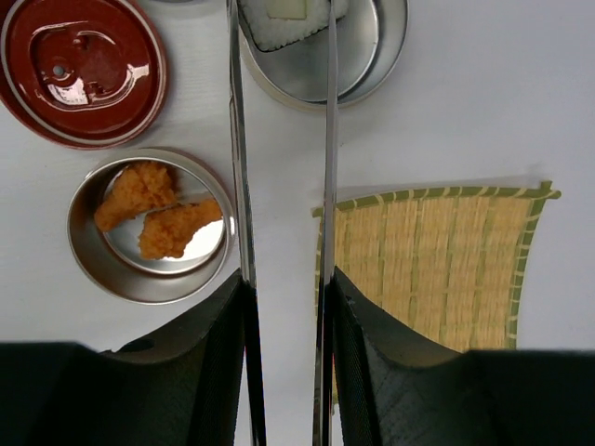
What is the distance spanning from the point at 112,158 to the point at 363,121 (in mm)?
195

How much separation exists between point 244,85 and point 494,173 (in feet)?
0.775

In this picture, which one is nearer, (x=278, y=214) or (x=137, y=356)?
(x=137, y=356)

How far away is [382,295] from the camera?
35.2cm

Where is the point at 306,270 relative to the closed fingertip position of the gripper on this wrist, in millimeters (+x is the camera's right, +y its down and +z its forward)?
(12, 21, 189)

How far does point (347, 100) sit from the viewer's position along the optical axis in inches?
11.03

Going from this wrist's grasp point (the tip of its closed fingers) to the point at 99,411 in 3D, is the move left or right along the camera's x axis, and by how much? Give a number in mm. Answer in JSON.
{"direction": "left", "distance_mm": 18}

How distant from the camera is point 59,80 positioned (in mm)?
260

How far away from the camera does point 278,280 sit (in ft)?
1.106

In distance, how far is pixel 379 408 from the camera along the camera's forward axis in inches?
2.49

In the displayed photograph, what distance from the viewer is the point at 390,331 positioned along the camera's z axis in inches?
3.35

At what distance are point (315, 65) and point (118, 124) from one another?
15.8 centimetres

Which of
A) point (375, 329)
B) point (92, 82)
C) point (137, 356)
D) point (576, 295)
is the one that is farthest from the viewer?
point (576, 295)

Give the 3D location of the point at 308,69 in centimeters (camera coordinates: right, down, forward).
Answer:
(0.9, -12.3, 28.5)

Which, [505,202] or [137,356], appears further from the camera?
[505,202]

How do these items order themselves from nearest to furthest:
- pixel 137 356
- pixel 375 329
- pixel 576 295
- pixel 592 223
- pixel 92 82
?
1. pixel 137 356
2. pixel 375 329
3. pixel 92 82
4. pixel 592 223
5. pixel 576 295

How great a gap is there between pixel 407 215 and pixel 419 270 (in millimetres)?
60

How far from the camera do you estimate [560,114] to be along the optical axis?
0.325 meters

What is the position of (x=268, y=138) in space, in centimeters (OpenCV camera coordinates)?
(-2.4, -7.1, 29.8)

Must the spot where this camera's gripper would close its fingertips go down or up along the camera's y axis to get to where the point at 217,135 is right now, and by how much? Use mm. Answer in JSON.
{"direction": "up", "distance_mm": 93}

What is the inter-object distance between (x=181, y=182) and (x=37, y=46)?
0.133m

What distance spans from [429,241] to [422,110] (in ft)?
0.388

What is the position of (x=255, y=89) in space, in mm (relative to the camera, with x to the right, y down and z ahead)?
(-33, -107, 285)

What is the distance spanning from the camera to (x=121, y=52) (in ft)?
0.847

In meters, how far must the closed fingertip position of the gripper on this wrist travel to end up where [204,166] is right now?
0.172

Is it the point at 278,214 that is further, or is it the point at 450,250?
the point at 450,250

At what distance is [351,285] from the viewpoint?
0.122 metres
